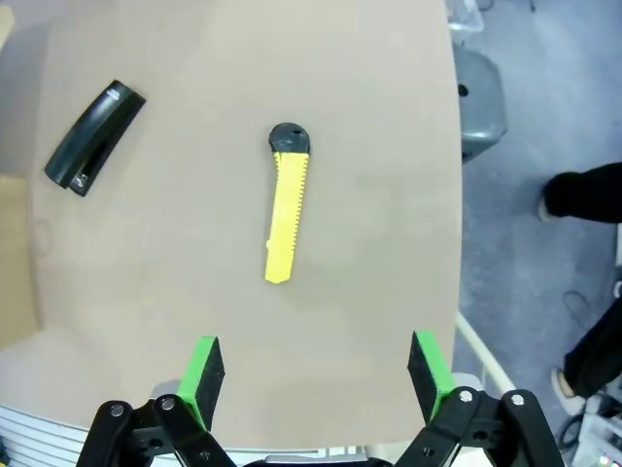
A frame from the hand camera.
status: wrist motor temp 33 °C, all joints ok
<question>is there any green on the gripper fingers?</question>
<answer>Yes, on both fingers.</answer>
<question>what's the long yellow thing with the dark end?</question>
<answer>It looks like a utility knife.</answer>
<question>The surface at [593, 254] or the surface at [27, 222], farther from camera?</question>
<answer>From the camera's viewpoint, the farther of the surface at [593, 254] and the surface at [27, 222] is the surface at [593, 254].</answer>
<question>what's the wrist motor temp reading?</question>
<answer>The wrist motor is at 33 °C.</answer>
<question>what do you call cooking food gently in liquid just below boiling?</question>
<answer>Simmering</answer>
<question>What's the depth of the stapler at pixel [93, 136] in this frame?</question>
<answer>The stapler at pixel [93, 136] is at a depth of 10.5 inches.</answer>
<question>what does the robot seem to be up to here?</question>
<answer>It looks like the gripper is open over the table, perhaps about to pick something up.</answer>
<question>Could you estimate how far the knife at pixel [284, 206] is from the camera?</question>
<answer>Seen from the camera, the knife at pixel [284, 206] lies at a depth of 12.4 inches.</answer>
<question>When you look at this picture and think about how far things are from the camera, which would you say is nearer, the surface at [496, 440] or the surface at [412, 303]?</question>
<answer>When the surface at [496, 440] and the surface at [412, 303] are compared by distance to the camera, the closer is the surface at [496, 440].</answer>
